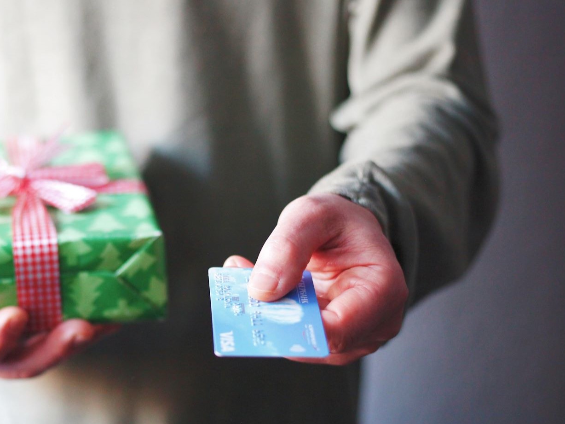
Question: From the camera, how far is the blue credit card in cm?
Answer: 40.1

